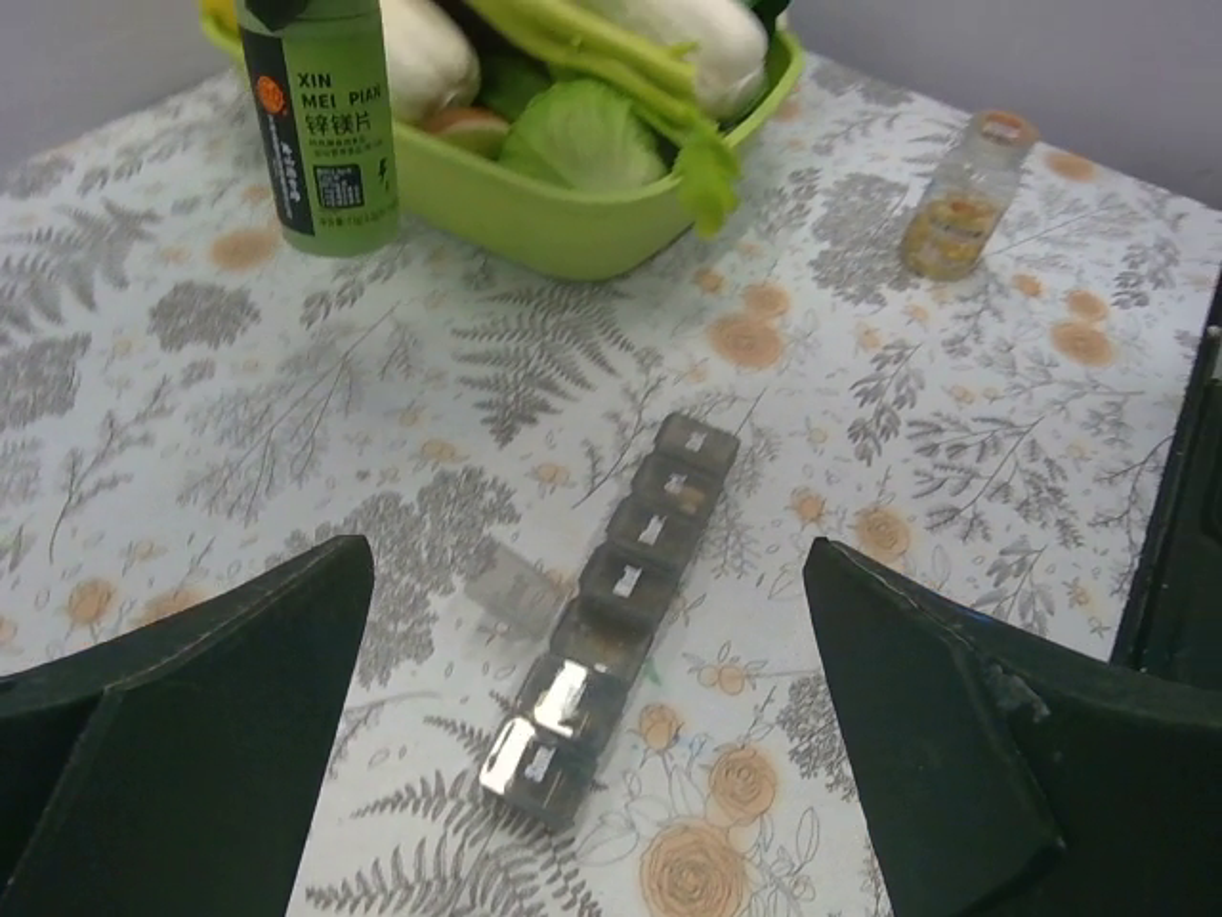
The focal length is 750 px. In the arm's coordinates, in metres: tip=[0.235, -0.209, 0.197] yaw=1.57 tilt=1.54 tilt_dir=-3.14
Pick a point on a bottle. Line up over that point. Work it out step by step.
Bottle: pixel (316, 56)
Going straight down, the gripper lands at: (555, 777)
Error right in the image ≈ -0.099 m
Error up in the image ≈ 0.194 m
Image right, in the arm's axes = (cos(yaw), sin(yaw)) = (cos(1.57), sin(1.57)) = (0.001, 1.000)
Image up, in the arm's axes = (-sin(yaw), cos(yaw)) = (-1.000, 0.001)
Move = error right × image right + error up × image up = -0.099 × (0.001, 1.000) + 0.194 × (-1.000, 0.001) = (-0.194, -0.099) m
New position = tip + move = (0.235, -0.209) + (-0.194, -0.099) = (0.041, -0.308) m
Distance to move = √((-0.194)² + (-0.099)²) = 0.218 m
Already lined up (within 0.02 m)? 0.218 ≥ 0.02, so no
